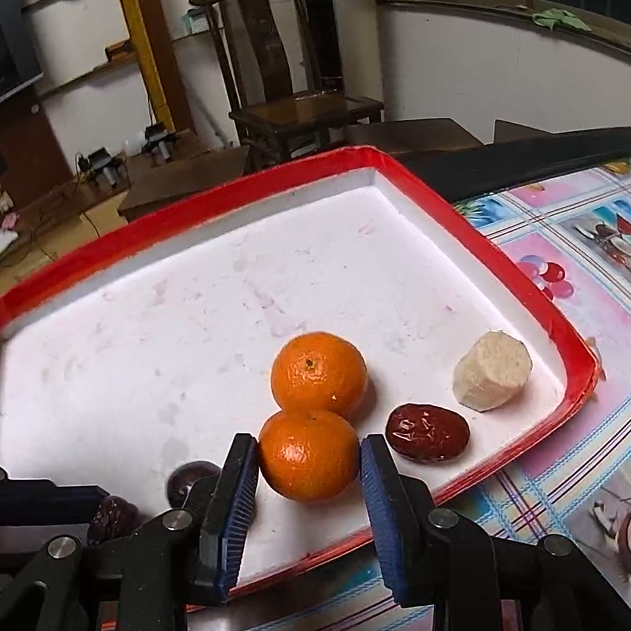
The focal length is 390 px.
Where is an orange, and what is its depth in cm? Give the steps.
Location: (308, 451)
Endpoints: (308, 411), (308, 501)
Apparent span = 501 - 411 = 90 px
Real span ≈ 2.8 cm
Distance from the camera = focal length · real span / apparent span = 390 · 2.8 / 90 = 12.1 cm
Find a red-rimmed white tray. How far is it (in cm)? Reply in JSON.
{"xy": [124, 364], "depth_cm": 19.1}
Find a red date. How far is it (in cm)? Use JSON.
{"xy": [429, 434], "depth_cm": 13.4}
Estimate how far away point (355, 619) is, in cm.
11.5
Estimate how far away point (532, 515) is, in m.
0.127
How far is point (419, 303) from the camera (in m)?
0.192
